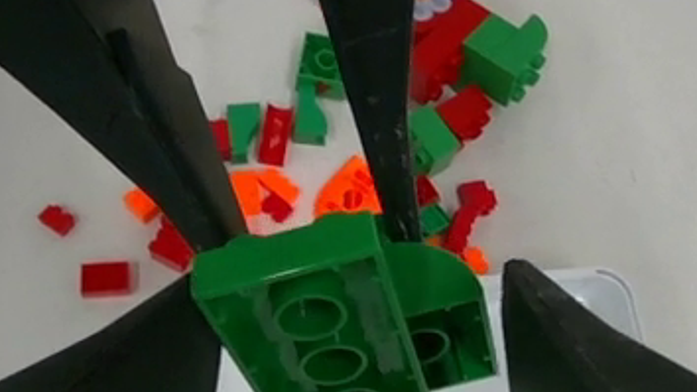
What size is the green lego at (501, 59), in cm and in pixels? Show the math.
True size: about 4.9 cm
Edge pixels: (462, 56), (545, 63)
Apparent size = sqrt((545 - 462)^2 + (63 - 56)^2) = 83 px
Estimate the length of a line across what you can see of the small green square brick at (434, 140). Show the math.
True size: about 3.9 cm
Edge pixels: (429, 105), (440, 171)
Apparent size = sqrt((440 - 429)^2 + (171 - 105)^2) = 67 px
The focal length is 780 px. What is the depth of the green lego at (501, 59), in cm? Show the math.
Distance from the camera = focal length * true size / apparent size = 780 * 4.9 / 83 = 46.0 cm
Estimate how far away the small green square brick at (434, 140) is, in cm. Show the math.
Distance from the camera = focal length * true size / apparent size = 780 * 3.9 / 67 = 45.4 cm
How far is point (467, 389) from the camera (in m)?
0.415
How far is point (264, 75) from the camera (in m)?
0.474
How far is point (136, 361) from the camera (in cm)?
9.9
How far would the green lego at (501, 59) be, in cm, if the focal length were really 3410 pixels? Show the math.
Distance from the camera = focal length * true size / apparent size = 3410 * 4.9 / 83 = 201.3 cm
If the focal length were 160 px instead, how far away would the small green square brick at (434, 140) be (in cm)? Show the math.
Distance from the camera = focal length * true size / apparent size = 160 * 3.9 / 67 = 9.3 cm
